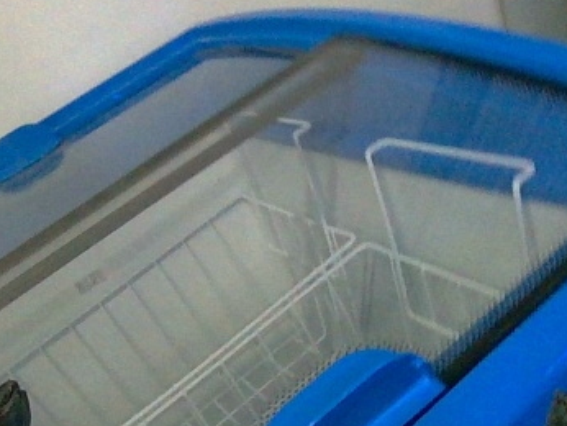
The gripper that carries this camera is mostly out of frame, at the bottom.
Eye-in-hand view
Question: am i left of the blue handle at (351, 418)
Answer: yes

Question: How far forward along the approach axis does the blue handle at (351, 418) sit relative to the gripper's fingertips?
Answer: roughly 4.4in

